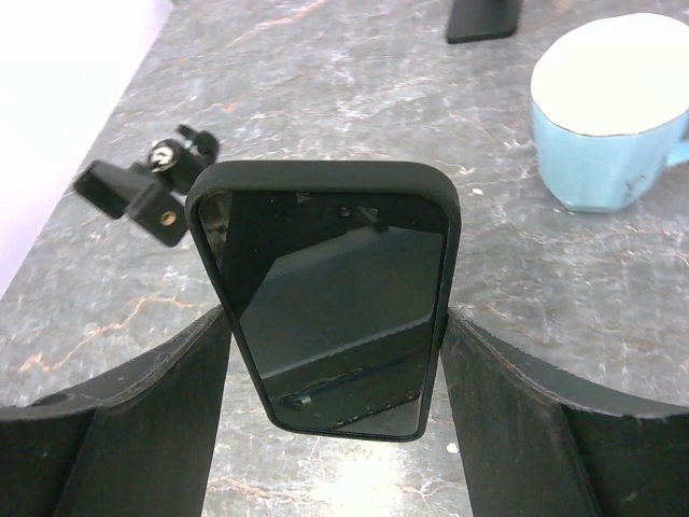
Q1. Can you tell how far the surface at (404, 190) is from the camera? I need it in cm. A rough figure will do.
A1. 10 cm

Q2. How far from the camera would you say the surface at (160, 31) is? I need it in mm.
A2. 713 mm

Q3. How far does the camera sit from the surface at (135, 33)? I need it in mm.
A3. 749 mm

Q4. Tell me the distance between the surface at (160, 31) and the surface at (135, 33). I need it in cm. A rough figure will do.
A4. 7 cm

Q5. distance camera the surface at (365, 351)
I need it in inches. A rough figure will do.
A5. 6 in

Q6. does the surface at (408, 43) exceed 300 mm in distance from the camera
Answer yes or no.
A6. Yes

